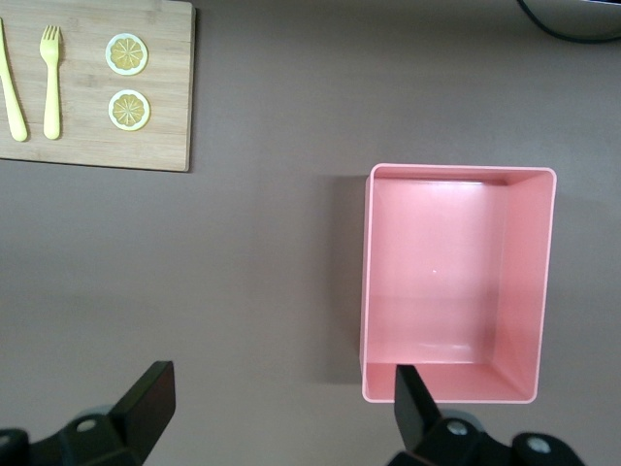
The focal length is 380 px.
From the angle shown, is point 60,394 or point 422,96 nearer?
point 422,96

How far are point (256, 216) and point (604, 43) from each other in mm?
588

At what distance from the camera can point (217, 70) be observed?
1.836ft

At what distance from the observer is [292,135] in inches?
22.54

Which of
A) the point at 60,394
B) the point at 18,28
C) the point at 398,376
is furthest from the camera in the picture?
the point at 60,394

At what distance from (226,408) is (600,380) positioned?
0.625 meters

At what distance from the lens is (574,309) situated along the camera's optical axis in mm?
608

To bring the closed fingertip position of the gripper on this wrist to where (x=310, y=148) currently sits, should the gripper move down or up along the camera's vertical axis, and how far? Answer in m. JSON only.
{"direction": "up", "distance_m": 0.192}

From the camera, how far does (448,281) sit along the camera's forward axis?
602 mm

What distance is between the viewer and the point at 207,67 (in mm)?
559

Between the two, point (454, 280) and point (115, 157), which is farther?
point (454, 280)

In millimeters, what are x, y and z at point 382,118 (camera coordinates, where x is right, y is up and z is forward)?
(106, 176, 572)

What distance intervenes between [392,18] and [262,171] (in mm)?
299

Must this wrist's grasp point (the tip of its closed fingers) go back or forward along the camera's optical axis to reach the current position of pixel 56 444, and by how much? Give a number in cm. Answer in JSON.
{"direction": "back", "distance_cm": 6.3}

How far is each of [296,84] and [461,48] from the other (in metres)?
0.255

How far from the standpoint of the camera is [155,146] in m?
0.558

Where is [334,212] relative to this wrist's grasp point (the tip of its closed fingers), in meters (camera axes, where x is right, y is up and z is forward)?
(0.044, 0.095, 0.423)

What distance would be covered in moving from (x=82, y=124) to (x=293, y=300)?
412 millimetres

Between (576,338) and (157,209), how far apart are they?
709 millimetres

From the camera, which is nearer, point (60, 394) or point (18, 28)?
point (18, 28)

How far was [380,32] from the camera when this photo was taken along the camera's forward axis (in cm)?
55.8

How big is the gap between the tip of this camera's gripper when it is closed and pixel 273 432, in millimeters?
537

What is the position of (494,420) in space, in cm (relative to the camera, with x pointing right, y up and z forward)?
(30.6, -31.5, 62.8)

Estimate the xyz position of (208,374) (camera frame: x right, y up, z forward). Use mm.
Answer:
(-171, -228, 611)

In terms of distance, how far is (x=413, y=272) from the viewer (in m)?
0.599

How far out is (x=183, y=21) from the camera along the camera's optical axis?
540 mm

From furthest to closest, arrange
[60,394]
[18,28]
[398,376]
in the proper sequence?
[60,394], [18,28], [398,376]
